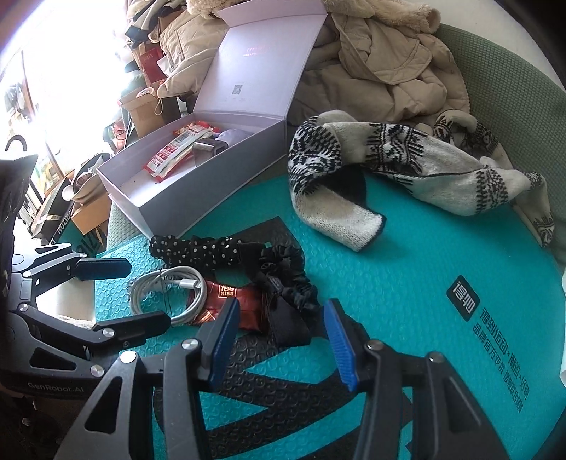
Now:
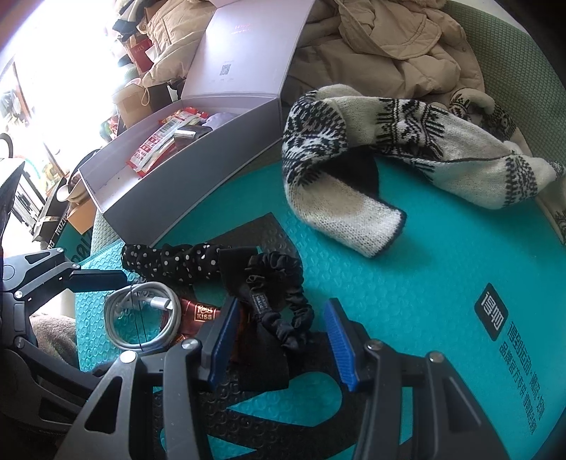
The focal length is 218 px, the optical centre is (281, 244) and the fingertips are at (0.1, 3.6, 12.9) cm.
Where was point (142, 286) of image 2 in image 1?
[171, 270]
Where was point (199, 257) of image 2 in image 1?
[223, 246]
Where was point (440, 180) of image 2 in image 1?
[418, 192]
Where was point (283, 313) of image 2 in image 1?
[294, 289]
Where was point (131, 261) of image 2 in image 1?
[161, 248]
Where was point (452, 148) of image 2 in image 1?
[430, 165]
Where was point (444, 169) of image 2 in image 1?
[421, 183]
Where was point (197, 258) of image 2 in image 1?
[222, 247]
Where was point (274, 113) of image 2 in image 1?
[280, 132]
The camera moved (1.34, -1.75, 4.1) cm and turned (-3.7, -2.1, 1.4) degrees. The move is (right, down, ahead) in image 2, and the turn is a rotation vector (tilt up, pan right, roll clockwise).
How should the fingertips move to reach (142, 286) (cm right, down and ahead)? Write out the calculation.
In image 1: (171, 270)
Lens distortion: too large to triangulate
Estimated depth ≈ 13.1 cm
Right of the camera ≈ -10.0 cm
Down from the camera ≈ 3.0 cm
Offset = (right, down, depth) − fingertips = (-10.0, 3.0, 13.1) − (0.1, 3.6, 12.9) = (-10.1, -0.6, 0.2) cm
If I closed now, would that point be between the fingertips? no
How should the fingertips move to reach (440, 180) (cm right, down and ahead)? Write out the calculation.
In image 1: (418, 192)
Lens distortion: too large to triangulate
Estimated depth ≈ 16.9 cm
Right of the camera ≈ 16.1 cm
Down from the camera ≈ -6.5 cm
Offset = (right, down, depth) − fingertips = (16.1, -6.5, 16.9) − (0.1, 3.6, 12.9) = (16.0, -10.1, 4.0) cm
If I closed now, would that point be between the fingertips? no
